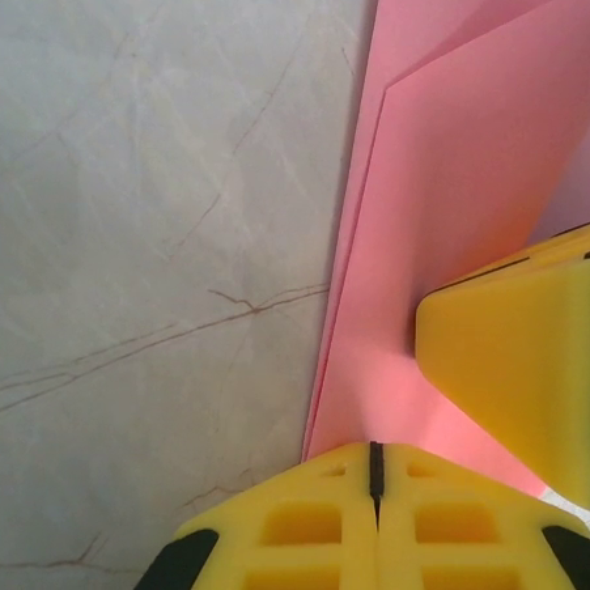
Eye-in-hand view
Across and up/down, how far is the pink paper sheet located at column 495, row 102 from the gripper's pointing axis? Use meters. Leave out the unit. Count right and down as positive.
(+0.025, -0.058)
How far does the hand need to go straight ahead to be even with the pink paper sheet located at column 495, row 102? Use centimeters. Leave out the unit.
4.4
